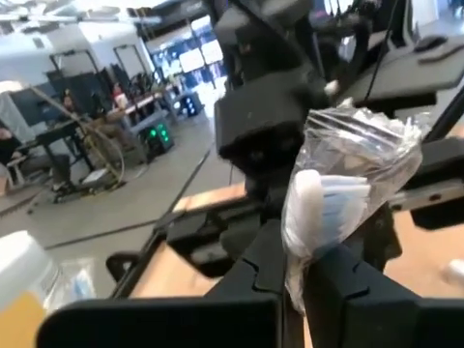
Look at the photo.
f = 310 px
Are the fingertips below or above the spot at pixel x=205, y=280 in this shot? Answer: In the shot, the fingertips are above the spot at pixel x=205, y=280.
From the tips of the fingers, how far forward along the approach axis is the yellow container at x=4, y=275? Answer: Roughly 10.4 cm.
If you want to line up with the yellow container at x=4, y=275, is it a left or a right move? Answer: Left, that's it.
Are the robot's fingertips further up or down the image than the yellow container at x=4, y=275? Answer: In the image, the robot's fingertips appear further up.
